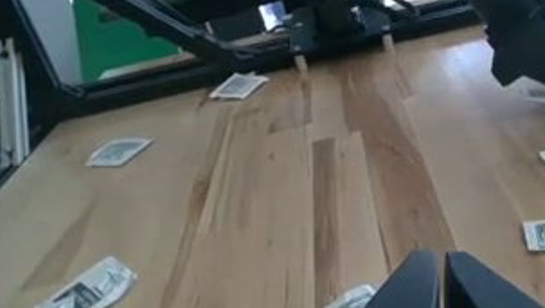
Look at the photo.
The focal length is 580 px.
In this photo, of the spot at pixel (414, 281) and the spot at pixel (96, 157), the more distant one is the spot at pixel (96, 157).
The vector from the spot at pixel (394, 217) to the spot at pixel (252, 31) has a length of 617 millimetres.
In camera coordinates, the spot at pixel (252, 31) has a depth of 944 millimetres.
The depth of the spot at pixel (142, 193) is 527 millimetres.
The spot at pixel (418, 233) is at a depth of 359 millimetres.
